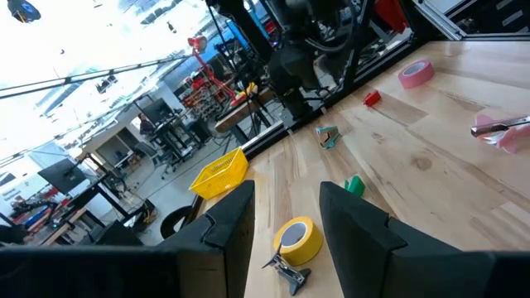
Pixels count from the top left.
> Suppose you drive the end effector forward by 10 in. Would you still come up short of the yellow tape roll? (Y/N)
N
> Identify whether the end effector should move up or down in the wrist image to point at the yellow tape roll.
down
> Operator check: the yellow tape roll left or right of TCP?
right
